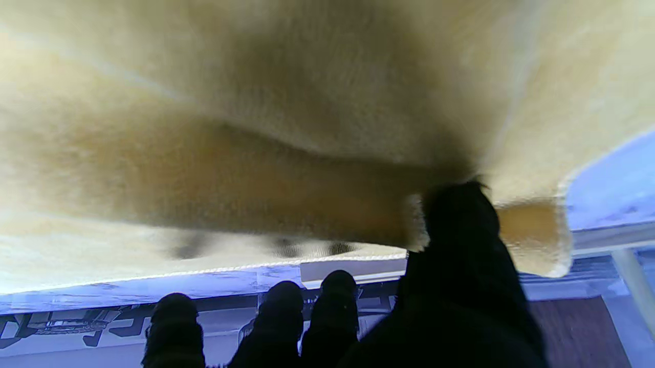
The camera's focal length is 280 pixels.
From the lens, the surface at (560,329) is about 42.2 cm away.
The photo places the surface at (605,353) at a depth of 41.1 cm.
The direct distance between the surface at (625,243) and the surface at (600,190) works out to 15.1 cm.
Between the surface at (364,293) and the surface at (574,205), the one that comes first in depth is the surface at (574,205).
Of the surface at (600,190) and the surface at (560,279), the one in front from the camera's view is the surface at (600,190).
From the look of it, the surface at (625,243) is 22.2 cm from the camera.
